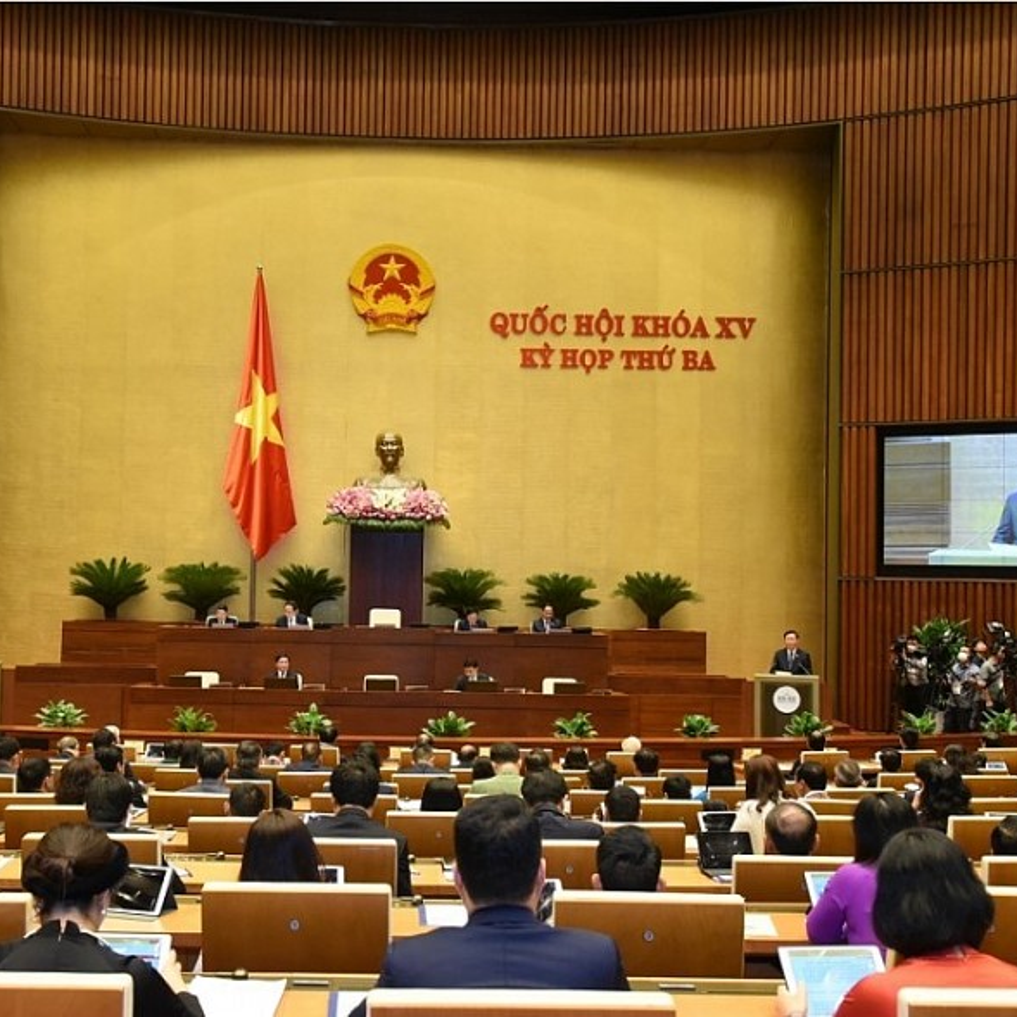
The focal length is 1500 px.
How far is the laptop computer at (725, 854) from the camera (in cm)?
547.7
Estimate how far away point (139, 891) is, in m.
4.32
